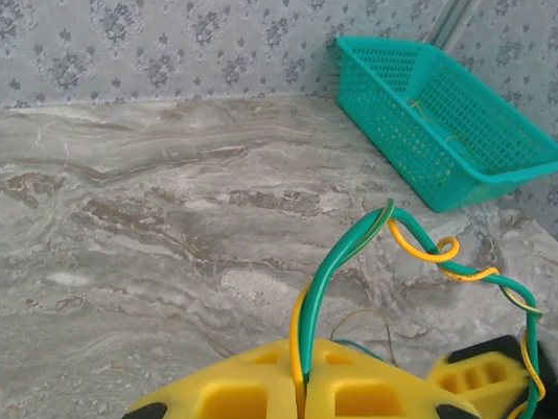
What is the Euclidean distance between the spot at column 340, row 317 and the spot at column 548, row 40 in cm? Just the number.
59.4
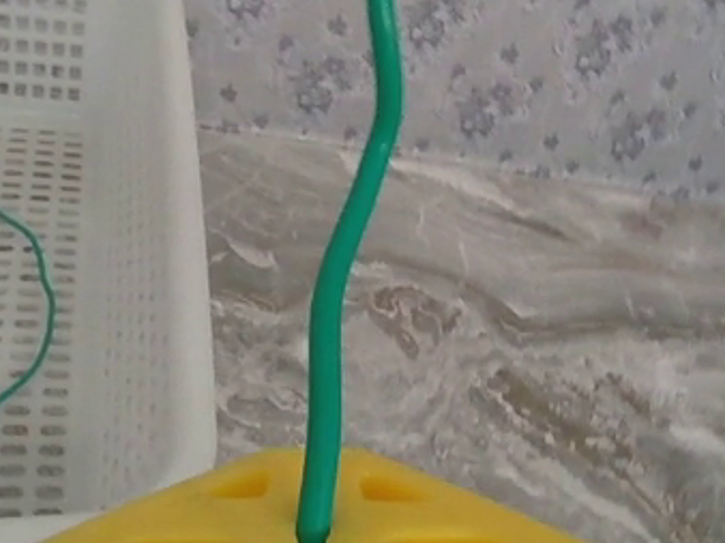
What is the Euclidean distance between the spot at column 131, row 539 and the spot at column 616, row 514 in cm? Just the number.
39.8
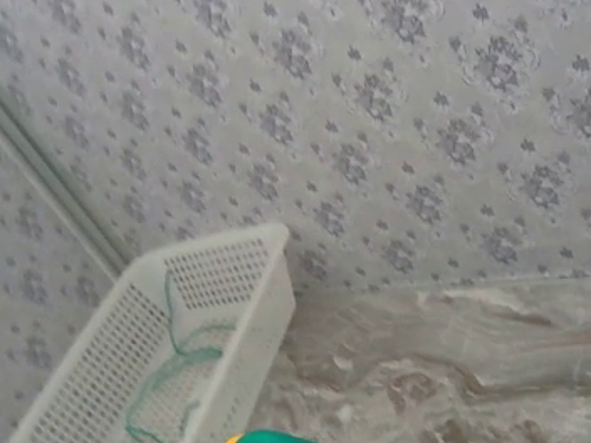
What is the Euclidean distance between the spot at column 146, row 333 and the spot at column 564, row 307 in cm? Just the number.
51.1
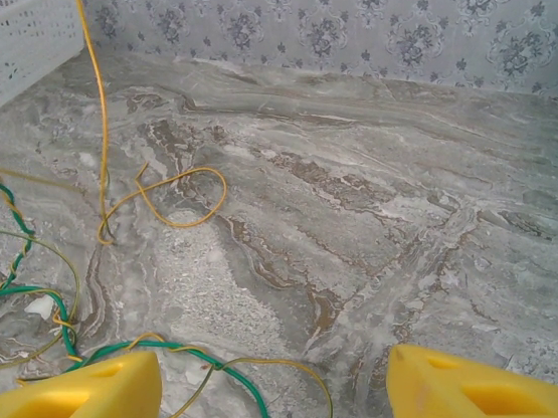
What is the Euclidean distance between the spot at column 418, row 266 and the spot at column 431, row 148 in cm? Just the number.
15.2
